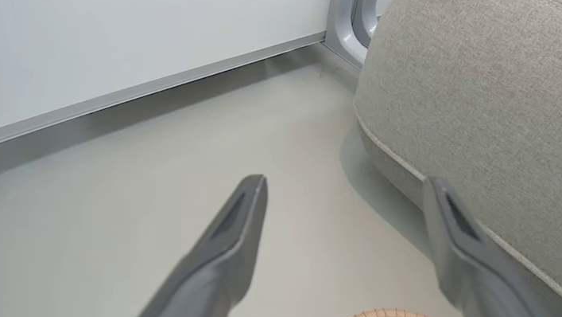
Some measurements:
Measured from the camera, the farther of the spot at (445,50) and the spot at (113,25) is the spot at (113,25).
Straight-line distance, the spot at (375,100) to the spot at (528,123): 0.17 meters.
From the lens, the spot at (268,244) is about 0.48 meters away.
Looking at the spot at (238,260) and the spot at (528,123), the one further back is the spot at (528,123).
